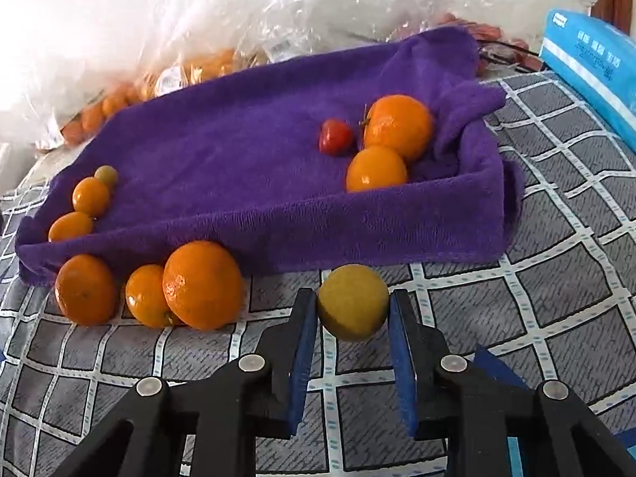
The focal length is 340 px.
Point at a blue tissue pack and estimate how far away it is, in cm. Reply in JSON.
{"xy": [616, 80], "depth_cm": 17.6}
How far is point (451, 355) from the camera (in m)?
0.080
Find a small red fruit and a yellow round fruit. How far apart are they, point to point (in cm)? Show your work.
Small red fruit: at (335, 137), depth ≈ 20.8 cm
Yellow round fruit: at (353, 295), depth ≈ 10.6 cm
Difference across the image ≈ 7.4 cm
Depth difference = 20.8 − 10.6 = 10.2 cm
Total distance = √(difference across the image² + depth difference²) = √(7.4² + 10.2²) = 12.6 cm
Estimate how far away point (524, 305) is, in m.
0.125
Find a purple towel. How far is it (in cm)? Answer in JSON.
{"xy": [247, 146], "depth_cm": 24.7}
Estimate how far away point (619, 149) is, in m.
0.174
